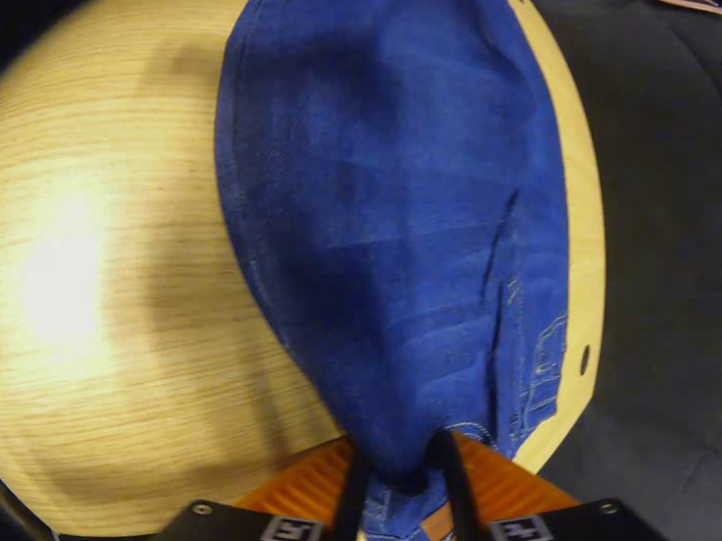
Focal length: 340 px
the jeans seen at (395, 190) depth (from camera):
12 cm
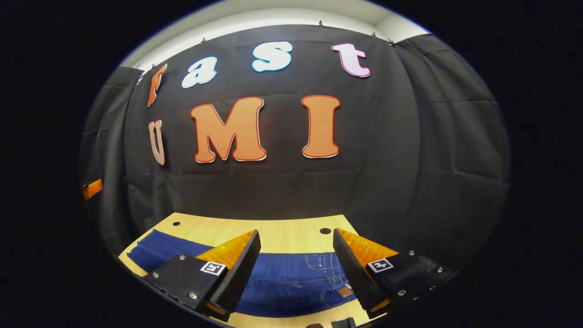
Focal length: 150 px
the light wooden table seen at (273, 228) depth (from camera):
63 cm
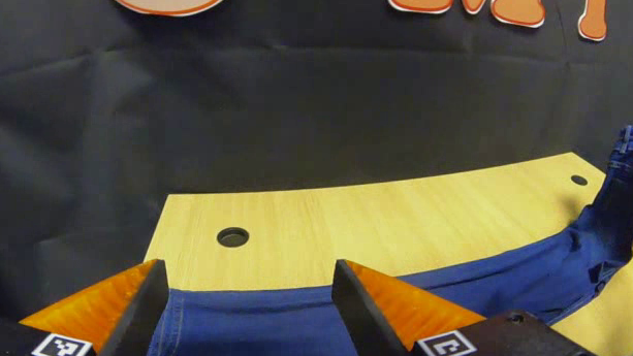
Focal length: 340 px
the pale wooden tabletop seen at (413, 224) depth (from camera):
57 cm
